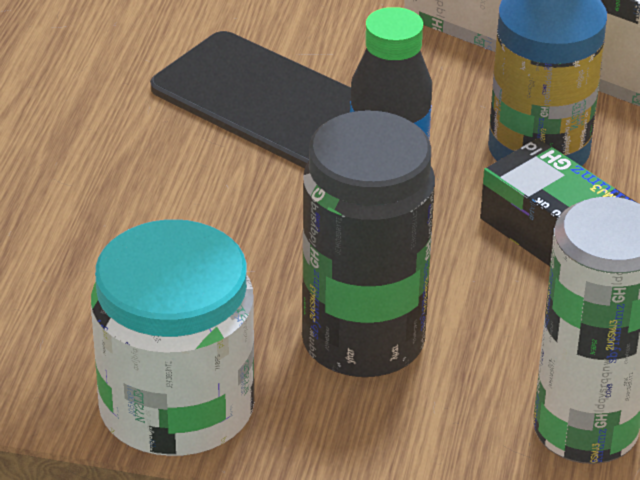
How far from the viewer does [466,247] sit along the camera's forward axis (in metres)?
1.164

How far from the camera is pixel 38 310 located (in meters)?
1.121

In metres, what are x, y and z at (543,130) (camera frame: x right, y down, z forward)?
(0.126, -0.062, 1.190)

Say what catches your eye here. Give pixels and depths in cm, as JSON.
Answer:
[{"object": "can", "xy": [592, 334], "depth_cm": 98.0}]

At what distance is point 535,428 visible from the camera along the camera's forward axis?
3.443 feet

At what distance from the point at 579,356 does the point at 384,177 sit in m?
0.125

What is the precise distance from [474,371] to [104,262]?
0.210 meters

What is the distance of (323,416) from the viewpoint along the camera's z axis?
106.3 centimetres

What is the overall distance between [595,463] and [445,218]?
0.202 meters

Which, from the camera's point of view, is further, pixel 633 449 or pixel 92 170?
pixel 92 170

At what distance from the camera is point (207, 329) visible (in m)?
0.989

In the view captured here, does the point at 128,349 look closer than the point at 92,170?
Yes

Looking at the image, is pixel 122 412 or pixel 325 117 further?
pixel 325 117

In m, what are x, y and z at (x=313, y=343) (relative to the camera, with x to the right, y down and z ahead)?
(-0.003, 0.053, 1.080)

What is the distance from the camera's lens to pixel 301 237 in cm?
116.9

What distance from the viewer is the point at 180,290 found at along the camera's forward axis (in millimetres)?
991

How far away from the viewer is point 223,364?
3.300 feet

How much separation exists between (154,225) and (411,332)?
14.5 cm
